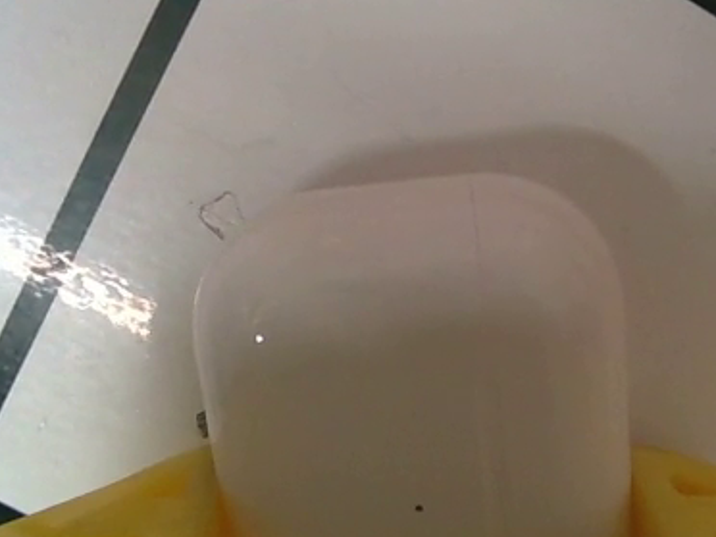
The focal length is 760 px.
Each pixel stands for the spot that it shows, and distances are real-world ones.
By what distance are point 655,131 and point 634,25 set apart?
0.012 m

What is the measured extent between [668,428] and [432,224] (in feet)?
0.144

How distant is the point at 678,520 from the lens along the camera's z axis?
0.237 feet

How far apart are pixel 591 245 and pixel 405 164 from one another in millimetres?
23

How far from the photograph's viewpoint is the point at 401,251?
7.3cm

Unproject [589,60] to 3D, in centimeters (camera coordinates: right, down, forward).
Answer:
(2.6, -2.3, 8.1)

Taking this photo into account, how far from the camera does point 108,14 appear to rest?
84 mm

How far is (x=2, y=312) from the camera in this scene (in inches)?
3.77

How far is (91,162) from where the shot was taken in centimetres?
8.9

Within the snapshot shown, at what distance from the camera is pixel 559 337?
0.232 ft

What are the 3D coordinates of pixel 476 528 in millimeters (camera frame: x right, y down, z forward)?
(12, 25, 76)

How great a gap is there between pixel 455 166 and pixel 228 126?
2.6 centimetres

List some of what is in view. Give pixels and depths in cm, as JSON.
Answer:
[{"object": "closed charging case", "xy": [416, 358], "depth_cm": 7.2}]

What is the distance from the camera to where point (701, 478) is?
8.0cm

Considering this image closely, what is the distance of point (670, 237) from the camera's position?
0.283 feet

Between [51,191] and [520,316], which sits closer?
[520,316]
